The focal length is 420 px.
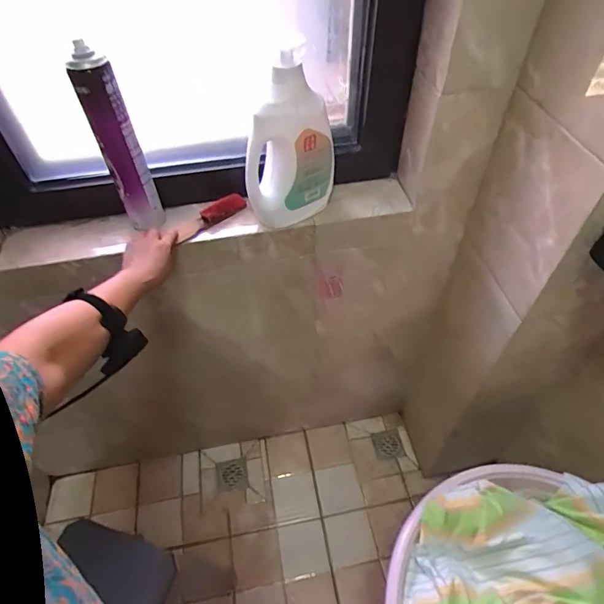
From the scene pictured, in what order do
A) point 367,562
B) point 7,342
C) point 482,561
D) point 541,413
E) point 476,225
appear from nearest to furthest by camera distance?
point 7,342
point 482,561
point 476,225
point 541,413
point 367,562

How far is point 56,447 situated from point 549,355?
1.36 meters

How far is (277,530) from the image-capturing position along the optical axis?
1.33 m

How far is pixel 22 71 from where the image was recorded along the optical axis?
724 millimetres

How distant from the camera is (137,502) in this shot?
4.531 feet

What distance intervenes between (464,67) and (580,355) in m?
0.64

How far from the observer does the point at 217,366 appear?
1.10 metres

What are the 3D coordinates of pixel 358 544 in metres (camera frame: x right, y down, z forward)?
(0.174, 0.752, 1.289)

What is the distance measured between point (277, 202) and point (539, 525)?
0.74 meters

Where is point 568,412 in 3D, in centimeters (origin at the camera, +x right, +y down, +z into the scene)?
(65.4, 27.1, 102.3)

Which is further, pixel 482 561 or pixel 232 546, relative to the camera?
pixel 232 546

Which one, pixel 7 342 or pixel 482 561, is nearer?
pixel 7 342

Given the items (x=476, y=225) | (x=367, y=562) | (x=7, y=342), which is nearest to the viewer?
(x=7, y=342)

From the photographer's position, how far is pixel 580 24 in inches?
21.58

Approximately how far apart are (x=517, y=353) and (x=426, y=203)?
1.224 feet

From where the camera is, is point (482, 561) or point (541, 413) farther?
point (541, 413)

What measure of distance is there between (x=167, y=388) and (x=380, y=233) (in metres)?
0.70

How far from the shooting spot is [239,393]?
1.22 metres

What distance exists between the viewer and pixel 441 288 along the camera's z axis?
40.02 inches

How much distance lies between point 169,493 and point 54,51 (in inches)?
50.09

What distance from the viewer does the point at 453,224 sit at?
2.873ft

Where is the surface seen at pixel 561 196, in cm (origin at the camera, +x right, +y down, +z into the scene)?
(38.0, -15.5, 61.0)

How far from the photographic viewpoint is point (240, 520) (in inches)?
53.21
